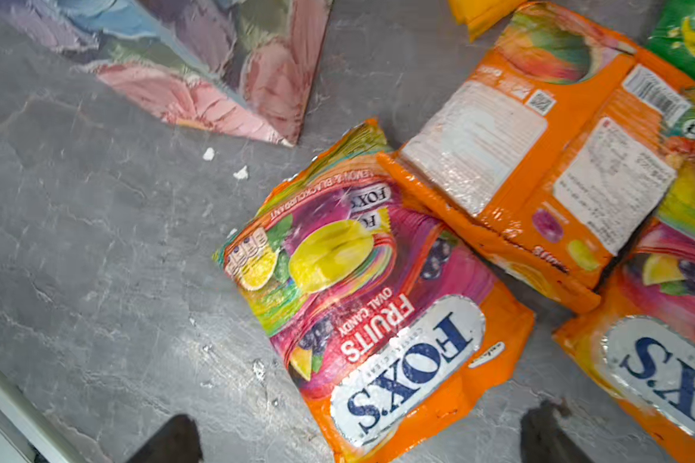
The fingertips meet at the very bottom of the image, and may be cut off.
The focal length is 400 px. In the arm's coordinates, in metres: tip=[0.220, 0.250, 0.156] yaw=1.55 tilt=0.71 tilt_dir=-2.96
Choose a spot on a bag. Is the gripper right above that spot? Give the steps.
Bag: at (395, 326)
Where the gripper would land: (392, 370)
Gap right in the image ≈ 0.003 m
Gap up in the image ≈ 0.021 m
Image right, in the arm's axes = (cos(yaw), sin(yaw)) = (cos(1.55), sin(1.55)) = (0.021, 1.000)
Image up, in the arm's axes = (-sin(yaw), cos(yaw)) = (-1.000, 0.021)
Move = gap right * image right + gap up * image up = 0.003 * (0.021, 1.000) + 0.021 * (-1.000, 0.021) = (-0.021, 0.003) m
New position = tip + move = (0.220, 0.250) + (-0.021, 0.003) = (0.199, 0.253) m
Distance to move = sqrt((-0.021)^2 + 0.003^2) = 0.021 m
Lined up (within 0.02 m)? 0.021 >= 0.02, so no
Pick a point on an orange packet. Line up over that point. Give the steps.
Orange packet: at (542, 162)
Where the gripper would land: (392, 370)
Gap right in the image ≈ 0.084 m
Gap up in the image ≈ 0.103 m
Image right, in the arm's axes = (cos(yaw), sin(yaw)) = (cos(1.55), sin(1.55)) = (0.021, 1.000)
Image up, in the arm's axes = (-sin(yaw), cos(yaw)) = (-1.000, 0.021)
Move = gap right * image right + gap up * image up = 0.084 * (0.021, 1.000) + 0.103 * (-1.000, 0.021) = (-0.101, 0.086) m
New position = tip + move = (0.220, 0.250) + (-0.101, 0.086) = (0.119, 0.336) m
Distance to move = sqrt((-0.101)^2 + 0.086^2) = 0.133 m
Lined up before moving (within 0.02 m)? 0.133 >= 0.02, so no
